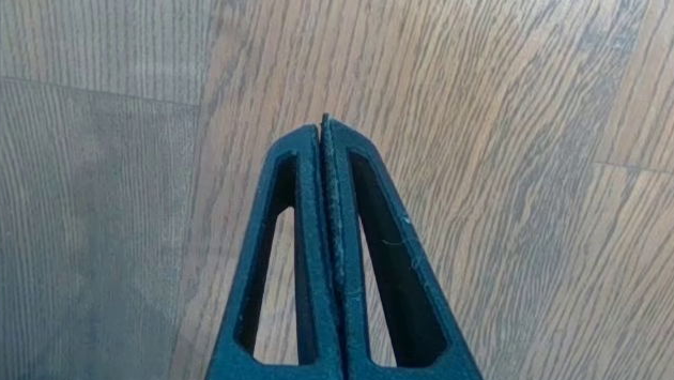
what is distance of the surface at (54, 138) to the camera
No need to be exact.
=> 0.43 m
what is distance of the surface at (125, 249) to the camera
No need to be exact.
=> 0.46 m
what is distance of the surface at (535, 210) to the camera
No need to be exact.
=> 0.47 m
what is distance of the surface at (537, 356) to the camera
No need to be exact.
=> 0.51 m
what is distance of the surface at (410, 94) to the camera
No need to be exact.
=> 0.43 m
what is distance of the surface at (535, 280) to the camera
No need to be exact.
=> 0.49 m
